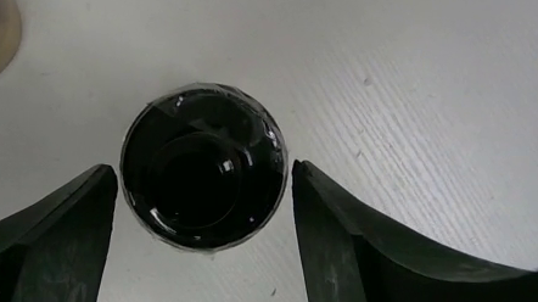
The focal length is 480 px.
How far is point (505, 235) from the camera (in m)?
0.27
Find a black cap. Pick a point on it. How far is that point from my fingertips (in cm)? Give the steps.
Where the fingertips would meet: at (203, 173), depth ≈ 14.9 cm
Black cap: at (202, 144), depth ≈ 13.0 cm
Ahead = object depth - fingertip depth = 13.0 - 14.9 = -1.9 cm
Right of the fingertips ≈ 0.0 cm
Down from the fingertips ≈ -1.0 cm
Total distance = √(ahead² + right² + down²) = √((-1.9)² + 0.0² + (-1.0)²) = 2.1 cm
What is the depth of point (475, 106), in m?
0.27
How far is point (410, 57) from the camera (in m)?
0.27
